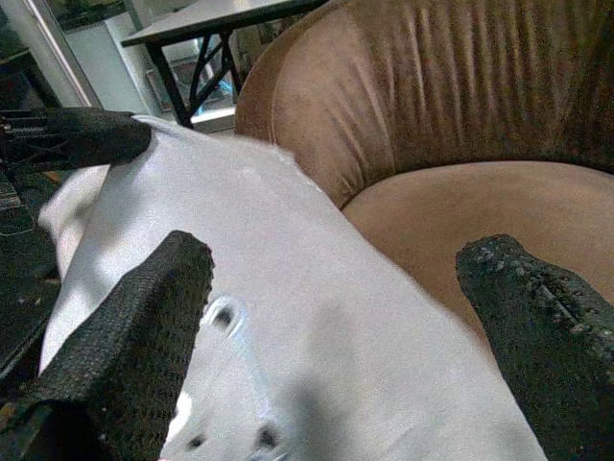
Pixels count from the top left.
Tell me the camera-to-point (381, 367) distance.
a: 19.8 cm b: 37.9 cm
a

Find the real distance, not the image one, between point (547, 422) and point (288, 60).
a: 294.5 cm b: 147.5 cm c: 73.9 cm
c

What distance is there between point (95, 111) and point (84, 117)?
1.5 cm.

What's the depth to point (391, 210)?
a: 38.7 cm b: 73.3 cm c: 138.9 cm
b

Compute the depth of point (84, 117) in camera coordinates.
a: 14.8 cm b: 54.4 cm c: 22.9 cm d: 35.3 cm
c

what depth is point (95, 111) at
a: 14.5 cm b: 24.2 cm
b

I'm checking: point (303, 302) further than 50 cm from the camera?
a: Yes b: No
b

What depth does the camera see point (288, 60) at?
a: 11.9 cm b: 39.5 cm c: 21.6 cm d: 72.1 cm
d

